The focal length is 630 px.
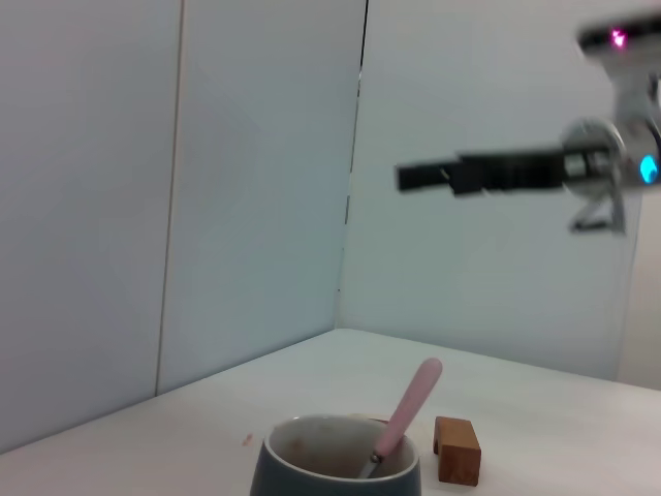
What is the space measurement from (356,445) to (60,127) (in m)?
0.329

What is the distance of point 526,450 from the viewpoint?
0.563m

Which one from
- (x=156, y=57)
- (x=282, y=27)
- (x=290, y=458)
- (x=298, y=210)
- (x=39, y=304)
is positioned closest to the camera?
(x=290, y=458)

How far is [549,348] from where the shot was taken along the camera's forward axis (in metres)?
0.879

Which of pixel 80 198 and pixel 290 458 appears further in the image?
pixel 80 198

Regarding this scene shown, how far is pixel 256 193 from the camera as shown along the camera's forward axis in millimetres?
742

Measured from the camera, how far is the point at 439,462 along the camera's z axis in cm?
48.4

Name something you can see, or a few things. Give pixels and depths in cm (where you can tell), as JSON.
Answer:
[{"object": "spoon", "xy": [408, 408], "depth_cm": 33.2}, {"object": "cup", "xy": [336, 471]}]

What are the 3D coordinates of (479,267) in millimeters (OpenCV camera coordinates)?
(226, 24, 914)

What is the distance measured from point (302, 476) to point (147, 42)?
1.379 feet

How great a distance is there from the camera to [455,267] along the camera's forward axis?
92.7 centimetres

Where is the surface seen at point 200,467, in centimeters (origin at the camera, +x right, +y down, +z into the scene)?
(-9.3, 16.4, 47.9)

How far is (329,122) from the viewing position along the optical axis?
892 mm

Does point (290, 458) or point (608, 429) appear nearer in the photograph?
point (290, 458)

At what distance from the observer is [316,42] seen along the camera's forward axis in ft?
2.714

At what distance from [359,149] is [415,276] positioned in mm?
215

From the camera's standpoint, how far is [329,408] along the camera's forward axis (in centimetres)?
62.9

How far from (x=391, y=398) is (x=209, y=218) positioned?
274 mm
